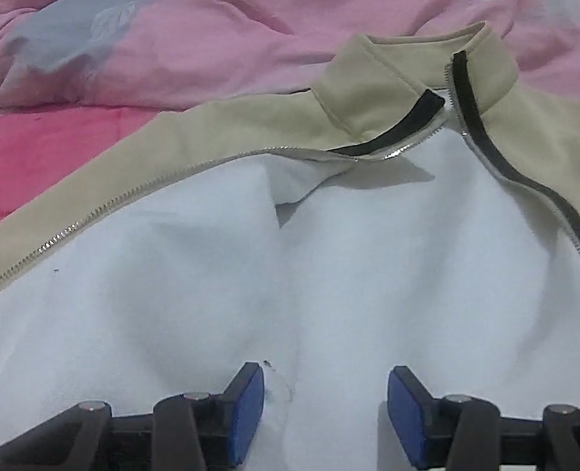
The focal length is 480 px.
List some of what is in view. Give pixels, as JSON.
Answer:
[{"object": "black-trimmed collar", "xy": [480, 78]}]

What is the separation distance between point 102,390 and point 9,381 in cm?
3.1

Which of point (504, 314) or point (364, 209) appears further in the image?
point (364, 209)

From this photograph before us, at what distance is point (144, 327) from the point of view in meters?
0.149

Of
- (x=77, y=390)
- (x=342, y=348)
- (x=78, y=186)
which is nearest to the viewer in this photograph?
(x=77, y=390)

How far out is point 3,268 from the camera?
0.197 meters

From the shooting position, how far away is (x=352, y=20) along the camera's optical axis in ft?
1.480

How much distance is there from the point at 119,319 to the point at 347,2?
429mm

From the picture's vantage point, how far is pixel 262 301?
0.608ft

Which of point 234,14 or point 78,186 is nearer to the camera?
point 78,186

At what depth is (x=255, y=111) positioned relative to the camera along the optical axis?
0.334 metres

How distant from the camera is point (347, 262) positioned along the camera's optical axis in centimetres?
23.5

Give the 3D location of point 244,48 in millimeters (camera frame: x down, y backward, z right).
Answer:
(-172, -416, -43)

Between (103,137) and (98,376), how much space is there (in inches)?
10.98

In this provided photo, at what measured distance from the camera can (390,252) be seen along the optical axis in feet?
0.794

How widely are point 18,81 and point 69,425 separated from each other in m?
0.438

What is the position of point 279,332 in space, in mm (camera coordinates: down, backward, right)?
(37, -181, -4)

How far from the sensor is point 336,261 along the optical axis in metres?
0.236
